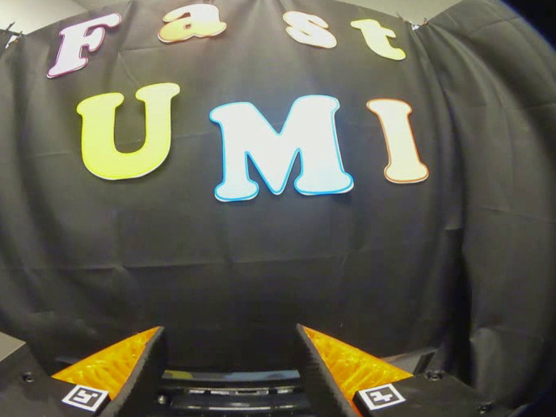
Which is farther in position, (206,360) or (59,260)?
(206,360)

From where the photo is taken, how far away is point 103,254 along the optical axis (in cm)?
59.2

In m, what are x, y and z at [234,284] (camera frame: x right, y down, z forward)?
(-0.106, 0.220, 0.639)

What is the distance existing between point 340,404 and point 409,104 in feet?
2.92

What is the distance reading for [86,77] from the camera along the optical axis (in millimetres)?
579

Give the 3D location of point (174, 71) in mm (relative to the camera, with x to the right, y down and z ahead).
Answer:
(-279, -472, 638)

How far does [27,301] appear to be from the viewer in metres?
0.48

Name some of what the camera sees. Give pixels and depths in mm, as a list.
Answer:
- black cloth wall [229, 266]: 638 mm

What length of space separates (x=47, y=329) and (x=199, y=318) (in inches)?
20.68

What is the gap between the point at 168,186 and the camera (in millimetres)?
627

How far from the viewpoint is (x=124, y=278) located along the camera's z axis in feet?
1.98

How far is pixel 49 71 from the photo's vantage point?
529 mm

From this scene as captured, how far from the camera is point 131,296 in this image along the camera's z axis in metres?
0.60

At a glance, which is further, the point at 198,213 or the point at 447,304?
the point at 447,304

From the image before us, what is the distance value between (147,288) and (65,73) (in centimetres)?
86.1

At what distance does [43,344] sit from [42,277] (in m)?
0.28

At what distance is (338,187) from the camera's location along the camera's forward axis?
65.9cm

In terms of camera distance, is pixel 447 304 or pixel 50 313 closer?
pixel 50 313
